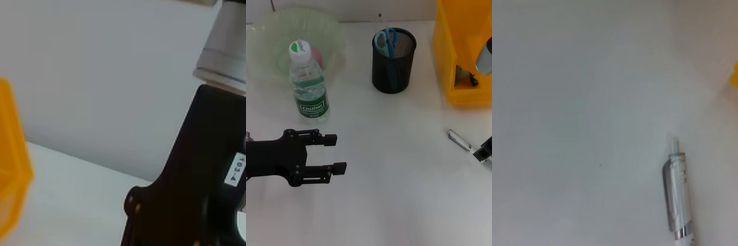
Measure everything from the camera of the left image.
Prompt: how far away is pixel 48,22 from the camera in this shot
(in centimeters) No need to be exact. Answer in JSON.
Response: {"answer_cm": 83}

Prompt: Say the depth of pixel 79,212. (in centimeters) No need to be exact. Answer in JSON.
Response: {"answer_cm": 65}

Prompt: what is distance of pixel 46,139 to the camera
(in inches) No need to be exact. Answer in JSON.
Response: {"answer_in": 33}

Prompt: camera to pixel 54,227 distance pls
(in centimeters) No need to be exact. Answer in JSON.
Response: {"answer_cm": 60}

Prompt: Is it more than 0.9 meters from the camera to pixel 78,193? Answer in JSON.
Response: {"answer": false}

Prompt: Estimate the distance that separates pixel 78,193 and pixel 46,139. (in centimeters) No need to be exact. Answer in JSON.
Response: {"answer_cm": 17}

